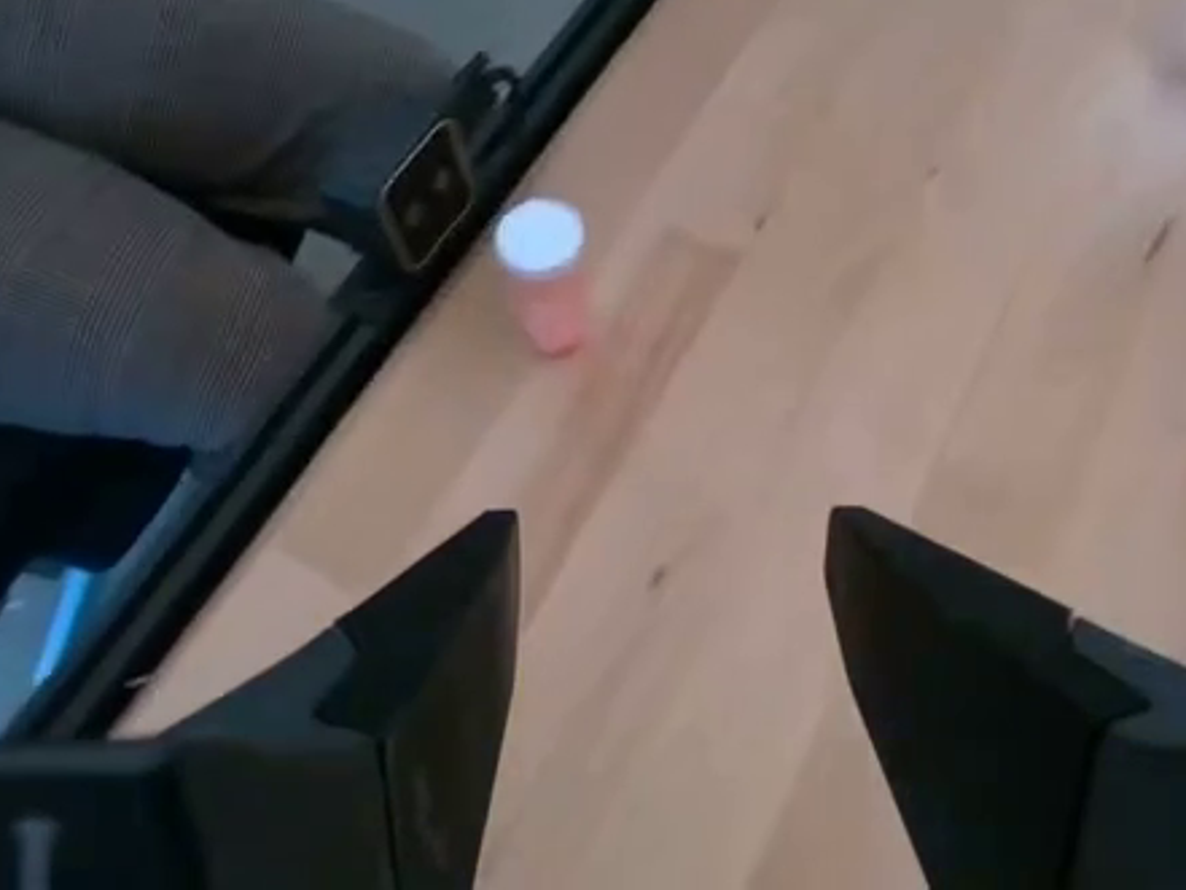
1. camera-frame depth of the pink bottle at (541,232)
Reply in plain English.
The pink bottle at (541,232) lies at roughly 270 mm from the camera.
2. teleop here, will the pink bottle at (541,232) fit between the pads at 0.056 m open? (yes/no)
Yes.
